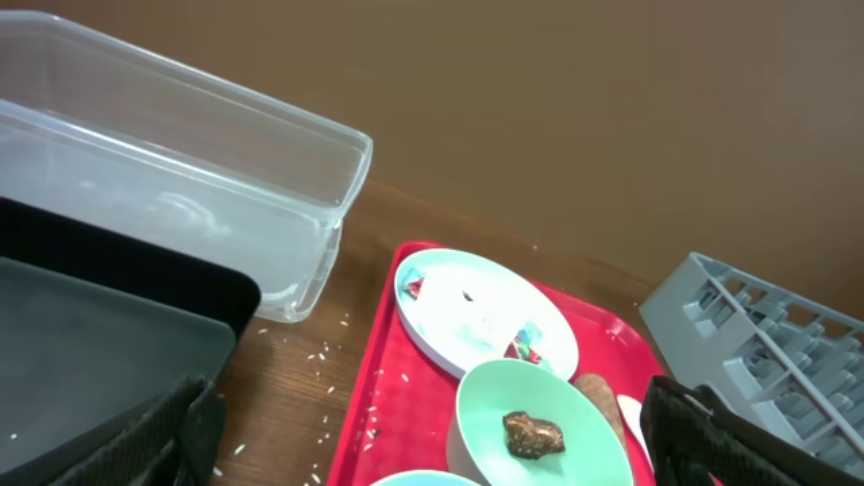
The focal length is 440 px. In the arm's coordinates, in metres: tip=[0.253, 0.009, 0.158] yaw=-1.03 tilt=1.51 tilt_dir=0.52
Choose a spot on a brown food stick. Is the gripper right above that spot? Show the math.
Brown food stick: at (598, 389)
Where the gripper would land: below the picture
Error right in the picture ≈ 0.204 m
Error up in the picture ≈ 0.188 m
Picture right, in the arm's axes = (cos(yaw), sin(yaw)) = (cos(-1.03), sin(-1.03)) = (0.515, -0.857)
Picture up, in the arm's axes = (-sin(yaw), cos(yaw)) = (0.857, 0.515)
Move = error right * picture right + error up * picture up = 0.204 * (0.515, -0.857) + 0.188 * (0.857, 0.515) = (0.266, -0.078) m
Target = tip + move = (0.253, 0.009) + (0.266, -0.078) = (0.519, -0.069) m
Distance to move = sqrt(0.266^2 + (-0.078)^2) = 0.277 m
Lined up (within 0.02 m)? 0.277 >= 0.02, so no
